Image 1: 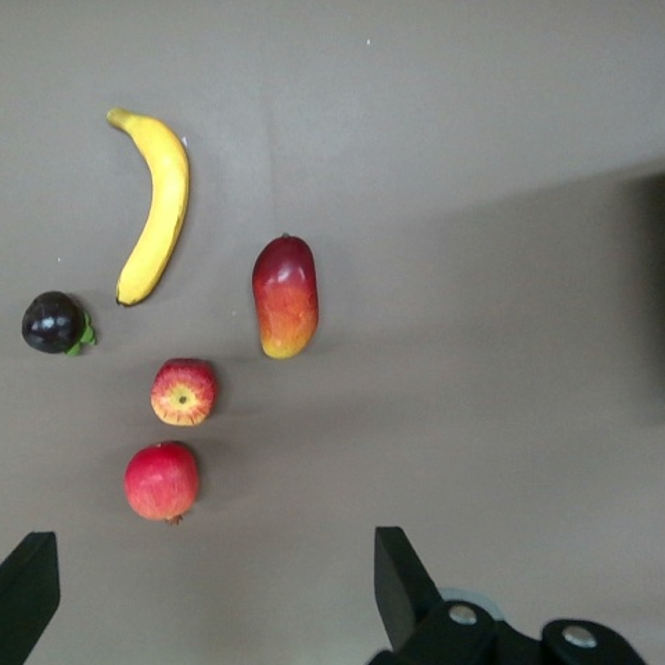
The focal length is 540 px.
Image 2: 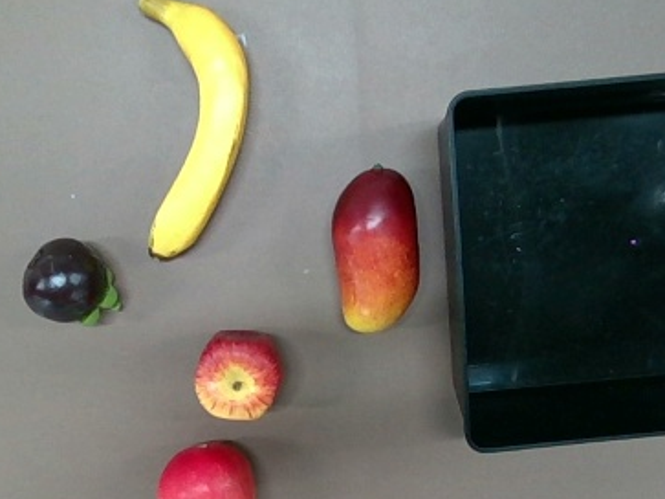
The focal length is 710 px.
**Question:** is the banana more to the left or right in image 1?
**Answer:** left

